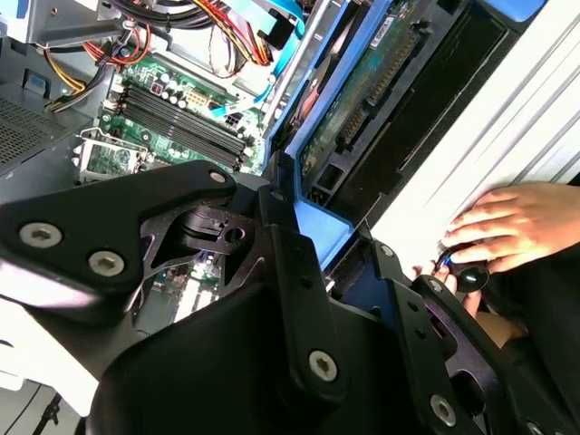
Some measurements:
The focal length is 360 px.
Find which of pixel <67, 311> and pixel <555, 263> lies farther from the camera. -> pixel <555, 263>
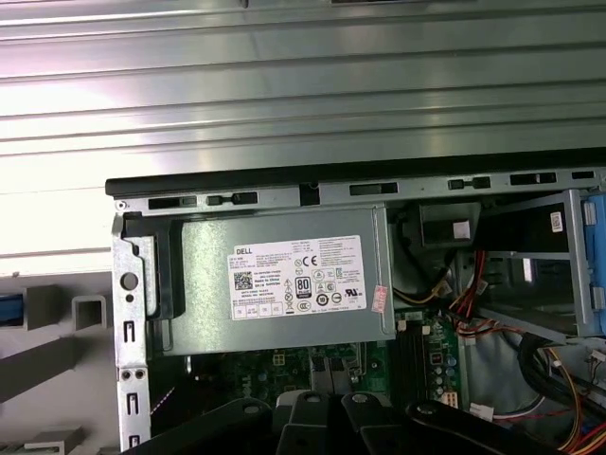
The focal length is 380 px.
Find which of pixel <175, 83> and pixel <201, 192> lies farther from the camera. -> pixel <175, 83>
